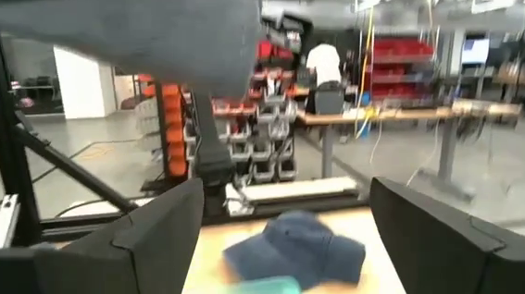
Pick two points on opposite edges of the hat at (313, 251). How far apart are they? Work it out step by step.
True size: about 19.4 cm
Edges: (244, 240), (363, 260)
Size in the image = sqrt((363 - 244)^2 + (260 - 240)^2) = 121 px
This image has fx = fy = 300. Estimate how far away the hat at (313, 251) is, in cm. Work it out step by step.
Distance = focal length * true size / size in the image = 300 * 19.4 / 121 = 48.1 cm
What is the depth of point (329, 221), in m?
0.63
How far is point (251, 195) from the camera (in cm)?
73.7
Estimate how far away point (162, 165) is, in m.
2.83
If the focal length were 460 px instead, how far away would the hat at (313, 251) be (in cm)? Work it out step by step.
Distance = focal length * true size / size in the image = 460 * 19.4 / 121 = 73.8 cm
